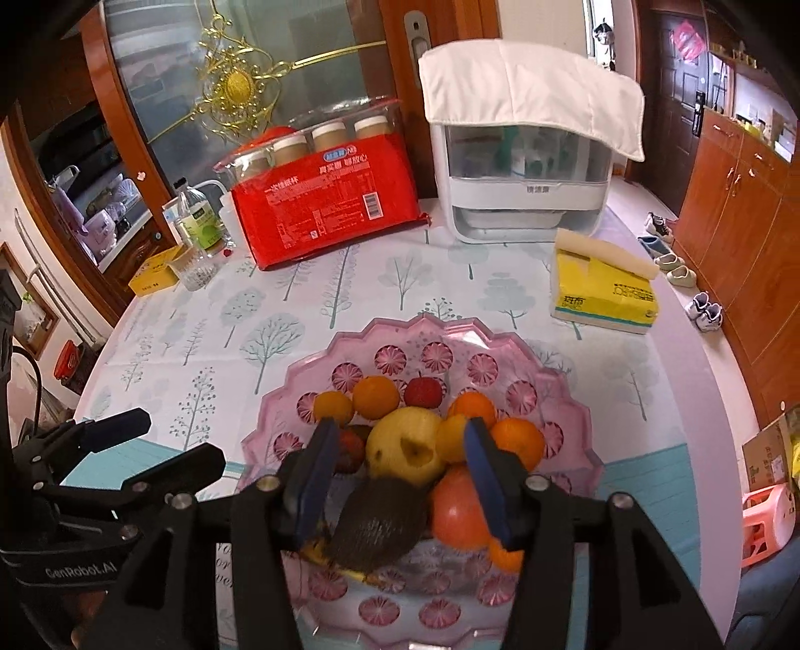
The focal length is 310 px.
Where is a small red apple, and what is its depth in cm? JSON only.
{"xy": [424, 391], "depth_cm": 25.3}
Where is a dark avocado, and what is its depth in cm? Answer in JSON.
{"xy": [383, 525], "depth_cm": 16.2}
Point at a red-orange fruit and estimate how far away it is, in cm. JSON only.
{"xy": [458, 508], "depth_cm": 17.9}
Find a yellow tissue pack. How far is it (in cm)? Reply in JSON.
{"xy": [603, 293], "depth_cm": 28.1}
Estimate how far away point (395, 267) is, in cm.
43.1
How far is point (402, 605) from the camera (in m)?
0.158
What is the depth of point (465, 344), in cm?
26.6
